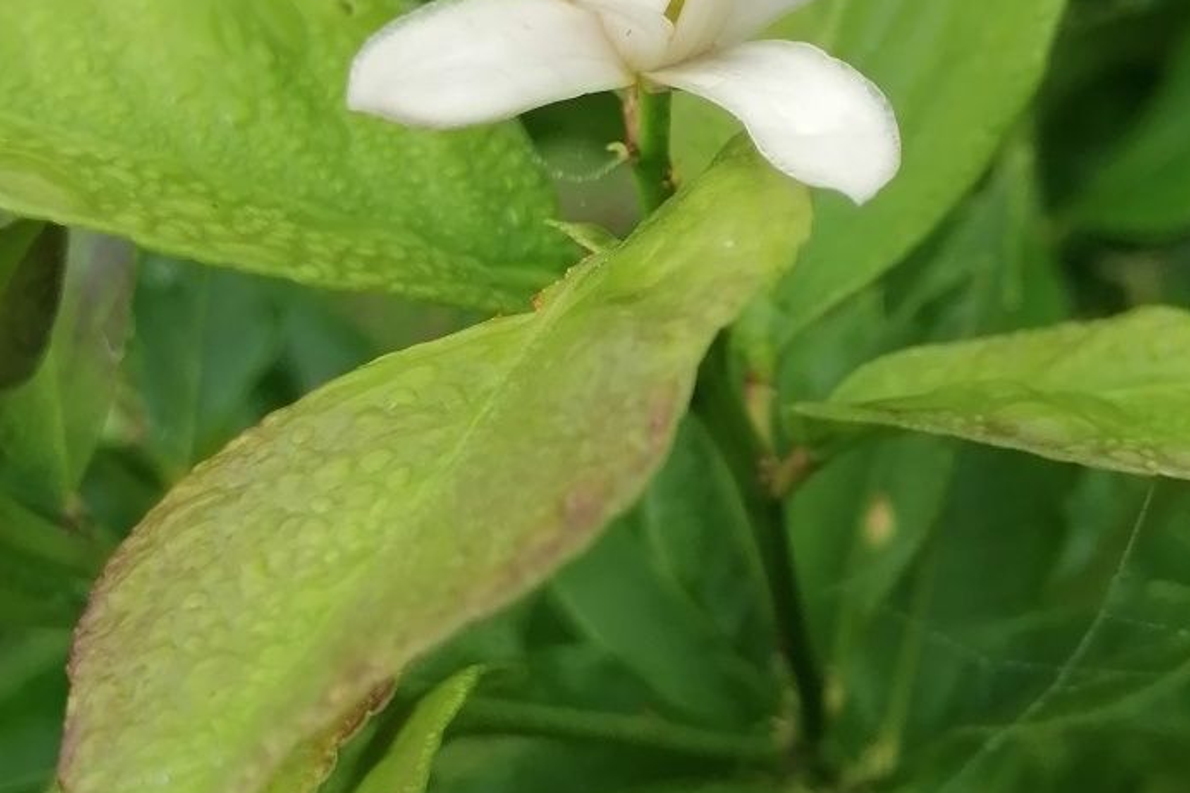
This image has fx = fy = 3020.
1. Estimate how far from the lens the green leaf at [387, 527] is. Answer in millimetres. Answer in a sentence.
Seen from the camera, the green leaf at [387, 527] lies at a depth of 140 mm.
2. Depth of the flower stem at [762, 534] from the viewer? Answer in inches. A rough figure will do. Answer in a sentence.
In this image, the depth of the flower stem at [762, 534] is roughly 7 in.
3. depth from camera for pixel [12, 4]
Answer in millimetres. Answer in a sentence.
The distance between the lens and pixel [12, 4] is 165 mm.
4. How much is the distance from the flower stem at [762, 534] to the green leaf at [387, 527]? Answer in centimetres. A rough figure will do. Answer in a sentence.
The 3D distance between the flower stem at [762, 534] and the green leaf at [387, 527] comes to 5 cm.
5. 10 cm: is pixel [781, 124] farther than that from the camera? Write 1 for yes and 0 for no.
1
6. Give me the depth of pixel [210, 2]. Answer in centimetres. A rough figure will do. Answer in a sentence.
Relative to the camera, pixel [210, 2] sits at a depth of 17 cm.
